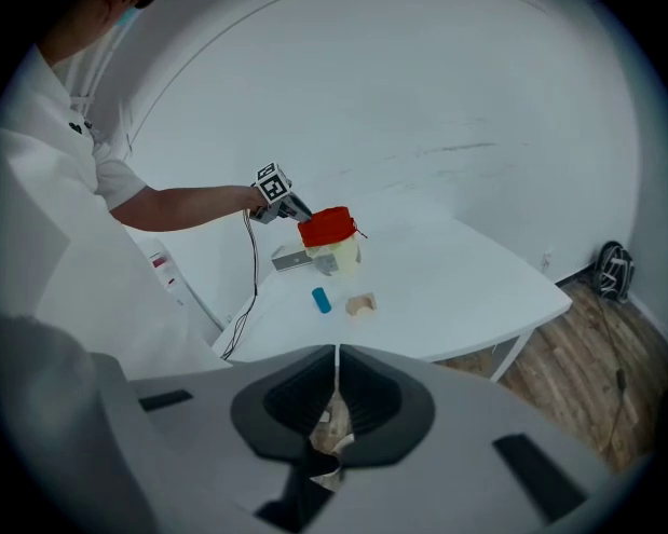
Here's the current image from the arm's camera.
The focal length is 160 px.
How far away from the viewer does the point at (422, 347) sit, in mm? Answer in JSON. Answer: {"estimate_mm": 230}
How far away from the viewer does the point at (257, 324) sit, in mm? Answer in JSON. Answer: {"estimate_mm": 437}
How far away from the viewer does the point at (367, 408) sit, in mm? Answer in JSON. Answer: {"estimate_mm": 73}
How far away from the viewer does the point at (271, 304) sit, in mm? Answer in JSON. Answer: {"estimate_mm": 506}
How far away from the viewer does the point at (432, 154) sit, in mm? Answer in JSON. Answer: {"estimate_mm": 519}
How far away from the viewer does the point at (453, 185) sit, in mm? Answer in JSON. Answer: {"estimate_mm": 558}
